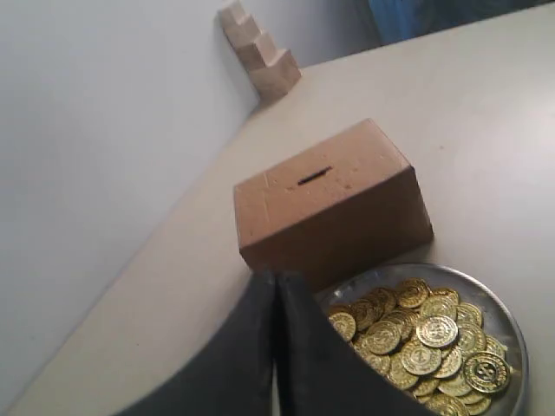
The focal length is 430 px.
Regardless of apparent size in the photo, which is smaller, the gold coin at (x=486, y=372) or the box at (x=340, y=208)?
gold coin
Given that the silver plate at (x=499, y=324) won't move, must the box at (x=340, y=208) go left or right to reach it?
right
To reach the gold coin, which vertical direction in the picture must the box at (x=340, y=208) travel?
down
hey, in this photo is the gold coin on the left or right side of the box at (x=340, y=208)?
right
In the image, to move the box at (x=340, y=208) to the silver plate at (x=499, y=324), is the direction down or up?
down
